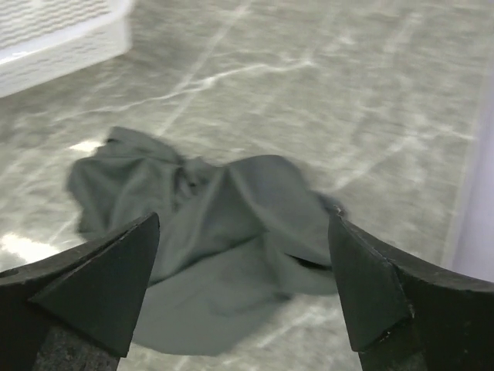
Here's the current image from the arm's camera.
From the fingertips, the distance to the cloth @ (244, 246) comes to 8in.
